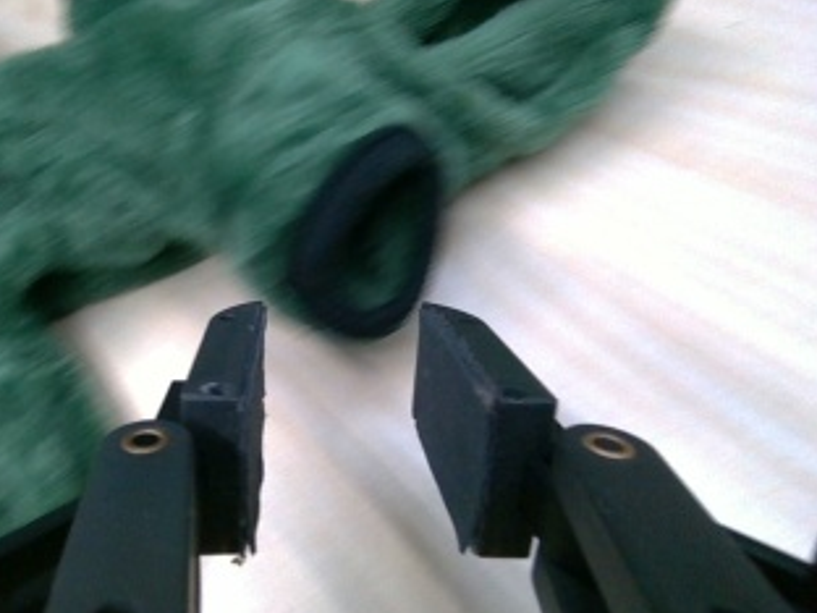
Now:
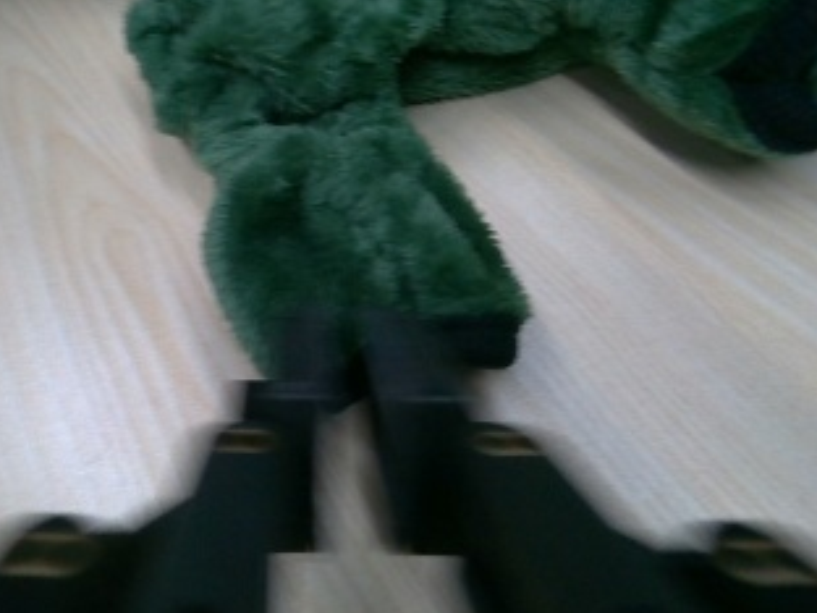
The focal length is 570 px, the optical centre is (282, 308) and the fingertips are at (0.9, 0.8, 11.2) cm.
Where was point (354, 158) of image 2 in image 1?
out of view
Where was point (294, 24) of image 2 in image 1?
out of view
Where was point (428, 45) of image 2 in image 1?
[54, 273]
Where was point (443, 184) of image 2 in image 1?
[71, 415]
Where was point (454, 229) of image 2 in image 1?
[63, 474]
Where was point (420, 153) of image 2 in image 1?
[52, 383]
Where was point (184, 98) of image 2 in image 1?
out of view
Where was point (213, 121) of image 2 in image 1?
out of view
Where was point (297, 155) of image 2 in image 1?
out of view
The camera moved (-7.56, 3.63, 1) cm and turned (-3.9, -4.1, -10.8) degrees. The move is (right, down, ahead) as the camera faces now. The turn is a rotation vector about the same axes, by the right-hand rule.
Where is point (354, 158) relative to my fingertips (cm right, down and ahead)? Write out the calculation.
Same point in image 1: out of view, so can't triangulate
Depth ≈ 12.7 cm
Right of the camera = (x − centre x) × depth ÷ focal length = (354 − 282) × 12.7 ÷ 570 = 1.6 cm
Down from the camera = (y − centre y) × depth ÷ focal length = (158 − 308) × 12.7 ÷ 570 = -3.3 cm
Offset = (right, down, depth) − fingertips = (1.6, -3.3, 12.7) − (0.9, 0.8, 11.2) = (0.7, -4.1, 1.5) cm
Between the fingers? no
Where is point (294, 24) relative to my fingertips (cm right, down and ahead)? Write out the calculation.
Same point in image 1: out of view, so can't triangulate
Depth ≈ 14.5 cm
Right of the camera = (x − centre x) × depth ÷ focal length = (294 − 282) × 14.5 ÷ 570 = 0.3 cm
Down from the camera = (y − centre y) × depth ÷ focal length = (24 − 308) × 14.5 ÷ 570 = -7.2 cm
Offset = (right, down, depth) − fingertips = (0.3, -7.2, 14.5) − (0.9, 0.8, 11.2) = (-0.6, -8.0, 3.3) cm
Between the fingers? no
